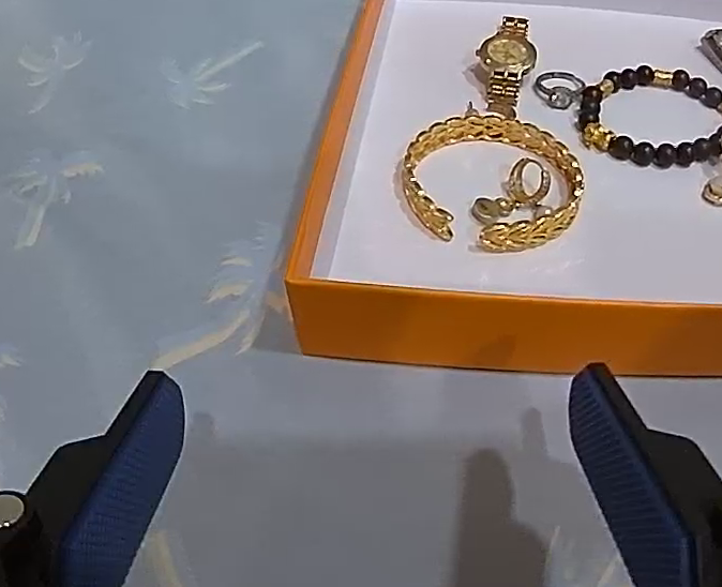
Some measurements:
1. Find a gold watch. Give the pixel, then the depth in m. If something is missing from the image, reply null.
[505, 54], 0.240 m
2. Tell me whether the spot at [691, 202] is closer to the camera than the spot at [667, 12]. Return a boolean.
True
3. how far apart the spot at [476, 121] and the spot at [444, 294]
Report lengths in m.
It's about 0.100 m.
